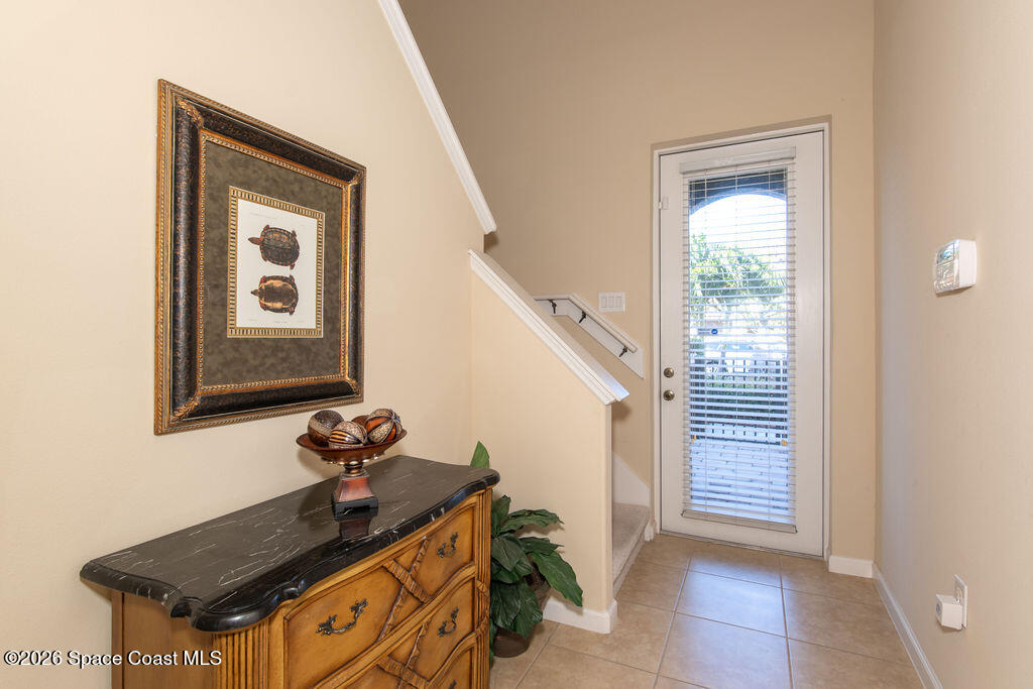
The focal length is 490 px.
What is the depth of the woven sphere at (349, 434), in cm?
124.3
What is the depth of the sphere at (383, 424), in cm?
133.1
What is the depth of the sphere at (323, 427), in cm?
129.5
